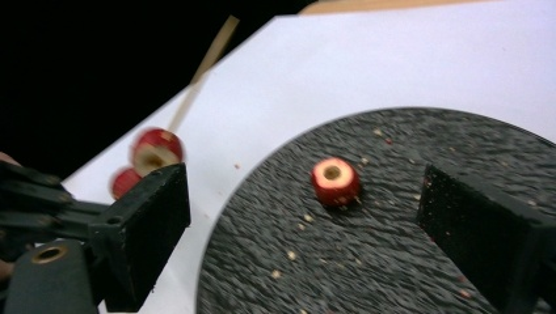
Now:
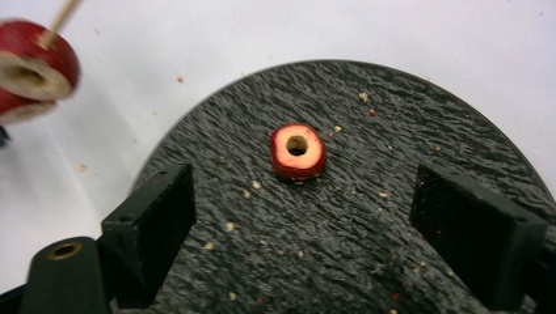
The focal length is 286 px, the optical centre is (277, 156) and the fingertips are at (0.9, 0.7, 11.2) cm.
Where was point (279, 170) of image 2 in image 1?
[323, 196]
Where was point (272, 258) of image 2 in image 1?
[332, 277]
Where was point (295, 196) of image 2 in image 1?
[342, 219]
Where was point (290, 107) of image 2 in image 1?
[323, 156]
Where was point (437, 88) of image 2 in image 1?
[433, 109]
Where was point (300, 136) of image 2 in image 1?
[333, 166]
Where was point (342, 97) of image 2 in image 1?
[362, 138]
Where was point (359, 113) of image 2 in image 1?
[379, 144]
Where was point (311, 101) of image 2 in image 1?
[338, 148]
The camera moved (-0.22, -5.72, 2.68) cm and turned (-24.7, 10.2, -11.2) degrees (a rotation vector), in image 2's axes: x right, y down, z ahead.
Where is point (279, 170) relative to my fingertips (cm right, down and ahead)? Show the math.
Same point in image 1: (323, 196)
Lens distortion: small
With the camera's turn undone = (323, 196) rotated by (24.7, -10.2, 11.2) degrees = (275, 74)
Parallax in y = 74 - 170 = -96 px
Pixels from centre = 74 - 156 = -82 px
Depth = (focal length * move down - pixels from centre * move ahead) / parallax = (286 * (-5.72) - (-82) * 2.68) / (-96) = (-1635.92 - (-219.76)) / (-96) = -1416.16 / (-96) = 14.8 cm
Right of the camera = (x - centre x) * depth / focal length = (279 - 277) * 14.8 / 286 = 0.1 cm
Down from the camera = (y - centre y) * depth / focal length = (170 - 156) * 14.8 / 286 = 0.7 cm
From the fingertips = (right, down, depth) - fingertips = (0.1, 0.7, 14.8) - (0.9, 0.7, 11.2) = (-0.8, 0.0, 3.6) cm
Would the fingertips close on that exact spot? no
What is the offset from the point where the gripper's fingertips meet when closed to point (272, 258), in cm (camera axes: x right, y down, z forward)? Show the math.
Same point in image 1: (332, 277)
Lens distortion: small
With the camera's turn undone = (332, 277) rotated by (24.7, -10.2, 11.2) degrees = (267, 150)
Parallax in y = 150 - 258 = -108 px
Pixels from centre = 150 - 156 = -6 px
Depth = (focal length * move down - pixels from centre * move ahead) / parallax = (286 * (-5.72) - (-6) * 2.68) / (-108) = (-1635.92 - (-16.08)) / (-108) = -1619.84 / (-108) = 15.0 cm
Right of the camera = (x - centre x) * depth / focal length = (272 - 277) * 15.0 / 286 = -0.3 cm
Down from the camera = (y - centre y) * depth / focal length = (258 - 156) * 15.0 / 286 = 5.3 cm
From the fingertips = (right, down, depth) - fingertips = (-0.3, 5.3, 15.0) - (0.9, 0.7, 11.2) = (-1.2, 4.6, 3.8) cm
Would the fingertips close on that exact spot? no
